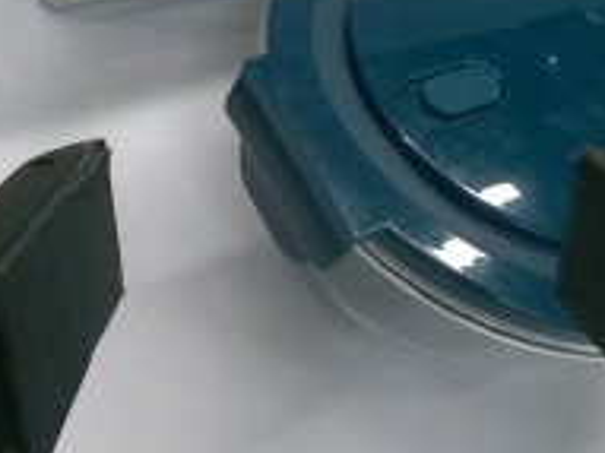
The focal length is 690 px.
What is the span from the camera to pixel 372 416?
0.19 meters

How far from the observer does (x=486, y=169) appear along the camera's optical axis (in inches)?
6.10

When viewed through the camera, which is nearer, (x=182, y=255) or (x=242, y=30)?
(x=182, y=255)

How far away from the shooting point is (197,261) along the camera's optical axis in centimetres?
20.0

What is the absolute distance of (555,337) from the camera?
0.14m

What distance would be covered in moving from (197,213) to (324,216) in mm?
73

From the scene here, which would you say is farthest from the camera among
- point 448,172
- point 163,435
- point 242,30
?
point 242,30

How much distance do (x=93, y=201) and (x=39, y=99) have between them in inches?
5.18

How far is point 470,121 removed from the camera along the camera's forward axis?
0.16 meters

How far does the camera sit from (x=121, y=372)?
178mm

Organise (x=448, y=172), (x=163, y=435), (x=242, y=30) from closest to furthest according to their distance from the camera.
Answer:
(x=448, y=172)
(x=163, y=435)
(x=242, y=30)

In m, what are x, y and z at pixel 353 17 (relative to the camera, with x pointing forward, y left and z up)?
(0.169, -0.013, 0.052)

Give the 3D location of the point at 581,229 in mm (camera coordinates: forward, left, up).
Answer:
(105, -43, 0)

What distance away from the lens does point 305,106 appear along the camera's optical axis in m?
0.15

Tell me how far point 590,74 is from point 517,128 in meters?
0.03

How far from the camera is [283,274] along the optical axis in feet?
0.67

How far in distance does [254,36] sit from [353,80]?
0.331 feet

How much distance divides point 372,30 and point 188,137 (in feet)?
0.26

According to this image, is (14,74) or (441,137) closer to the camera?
(441,137)

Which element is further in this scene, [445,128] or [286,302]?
[286,302]

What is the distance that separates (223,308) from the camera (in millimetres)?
194

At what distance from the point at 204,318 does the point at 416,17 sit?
3.88 inches

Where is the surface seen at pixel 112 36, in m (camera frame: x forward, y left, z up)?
(0.235, 0.066, 0.066)
